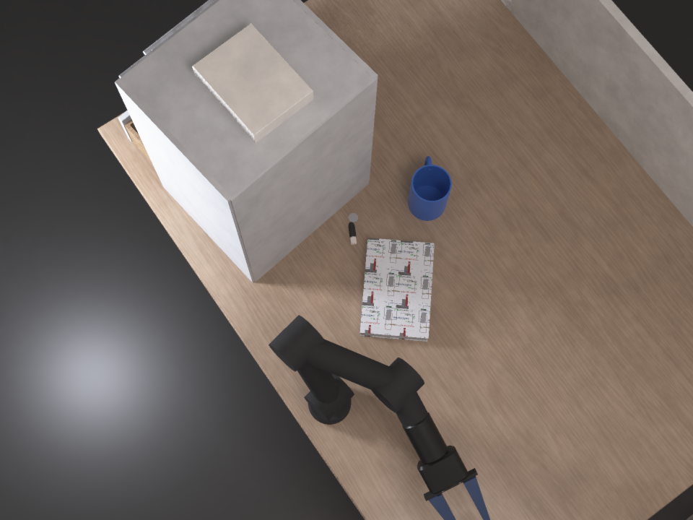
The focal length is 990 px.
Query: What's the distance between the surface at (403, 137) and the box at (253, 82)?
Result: About 0.60 m.
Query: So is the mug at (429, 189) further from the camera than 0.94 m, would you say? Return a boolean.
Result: true
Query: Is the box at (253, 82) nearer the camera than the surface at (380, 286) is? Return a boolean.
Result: true
